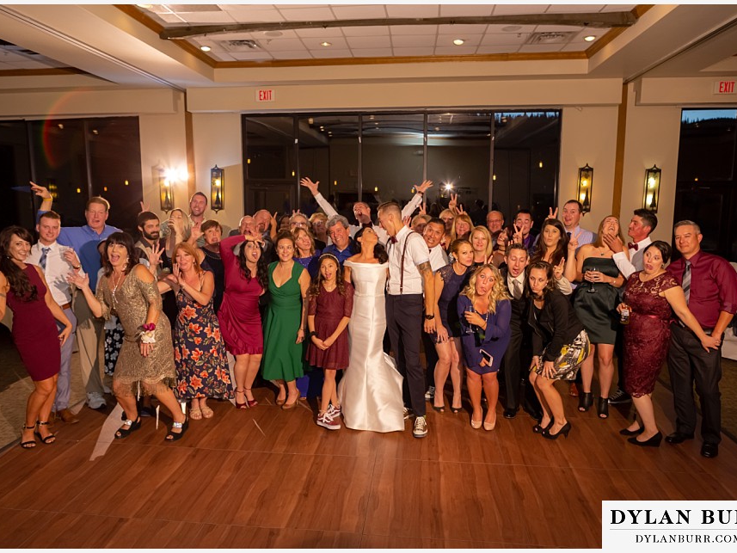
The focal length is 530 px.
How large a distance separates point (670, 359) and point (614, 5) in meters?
3.90

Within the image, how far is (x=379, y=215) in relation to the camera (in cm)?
414

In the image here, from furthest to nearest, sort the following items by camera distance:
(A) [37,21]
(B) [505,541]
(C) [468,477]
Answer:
(A) [37,21] → (C) [468,477] → (B) [505,541]

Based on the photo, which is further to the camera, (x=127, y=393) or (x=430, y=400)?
(x=430, y=400)

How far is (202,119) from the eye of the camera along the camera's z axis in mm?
9117

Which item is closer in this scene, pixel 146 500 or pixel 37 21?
pixel 146 500

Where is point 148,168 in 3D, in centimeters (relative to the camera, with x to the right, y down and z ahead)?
(-387, -189, 923)

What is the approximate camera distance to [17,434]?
13.4 feet

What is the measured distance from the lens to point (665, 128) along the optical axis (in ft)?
27.1

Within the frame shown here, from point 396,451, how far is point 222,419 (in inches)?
59.7

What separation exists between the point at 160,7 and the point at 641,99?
6.76 m

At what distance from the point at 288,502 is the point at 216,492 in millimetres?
479

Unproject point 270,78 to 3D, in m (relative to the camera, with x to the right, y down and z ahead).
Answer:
(-1.51, -3.03, 8.08)

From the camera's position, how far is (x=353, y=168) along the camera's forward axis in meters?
9.54

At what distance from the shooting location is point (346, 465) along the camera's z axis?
11.8 ft

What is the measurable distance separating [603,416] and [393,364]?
185 cm

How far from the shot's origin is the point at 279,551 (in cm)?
274

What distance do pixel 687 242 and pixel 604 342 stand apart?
1036mm

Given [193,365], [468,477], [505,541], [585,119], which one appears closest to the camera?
[505,541]

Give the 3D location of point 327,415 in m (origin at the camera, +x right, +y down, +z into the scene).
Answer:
(-0.33, 1.11, 4.19)

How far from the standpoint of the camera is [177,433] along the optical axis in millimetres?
3972

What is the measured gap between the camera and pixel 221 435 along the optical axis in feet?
13.3

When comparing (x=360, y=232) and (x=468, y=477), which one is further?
(x=360, y=232)
